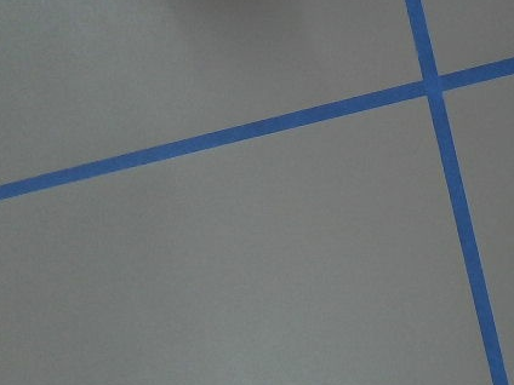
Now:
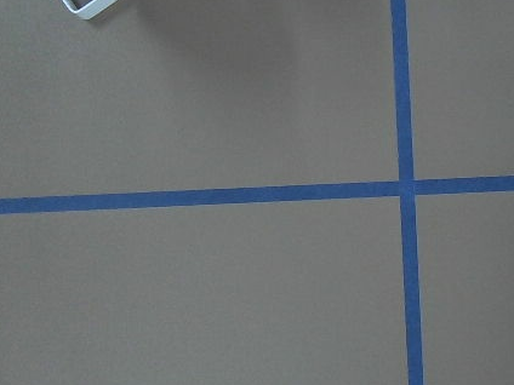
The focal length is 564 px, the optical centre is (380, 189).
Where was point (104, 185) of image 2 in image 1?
[144, 141]
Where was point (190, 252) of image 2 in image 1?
[236, 189]
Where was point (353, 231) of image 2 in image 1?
[386, 140]
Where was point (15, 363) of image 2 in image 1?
[104, 318]
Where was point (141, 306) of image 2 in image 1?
[202, 248]
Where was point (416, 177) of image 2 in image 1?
[440, 73]
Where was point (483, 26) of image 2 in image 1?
out of view
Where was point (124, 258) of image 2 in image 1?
[177, 206]
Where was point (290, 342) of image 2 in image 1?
[346, 258]
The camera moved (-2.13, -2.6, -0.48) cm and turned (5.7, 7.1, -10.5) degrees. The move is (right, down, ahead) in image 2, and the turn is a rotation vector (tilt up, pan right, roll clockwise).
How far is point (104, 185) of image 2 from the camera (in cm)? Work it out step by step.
Match in image 1: (144, 141)
Lens distortion: small
Without the rotation = (144, 141) rotated by (-5.7, -7.1, 10.5) degrees = (68, 145)
Parallax in y = 145 - 185 = -40 px
Pixels from centre = 145 - 189 = -44 px
Depth = (focal length · move down - pixels from centre · move ahead) / parallax = (564 · (-2.6) - (-44) · (-0.48)) / (-40) = (-1466.4 - 21.12) / (-40) = -1487.52 / (-40) = 37.2 cm
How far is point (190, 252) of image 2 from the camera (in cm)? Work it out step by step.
Match in image 1: (236, 189)
Lens distortion: small
Without the rotation = (236, 189) rotated by (-5.7, -7.1, 10.5) degrees = (156, 212)
Parallax in y = 212 - 252 = -40 px
Pixels from centre = 212 - 189 = 23 px
Depth = (focal length · move down - pixels from centre · move ahead) / parallax = (564 · (-2.6) - 23 · (-0.48)) / (-40) = (-1466.4 - (-11.04)) / (-40) = -1455.36 / (-40) = 36.4 cm
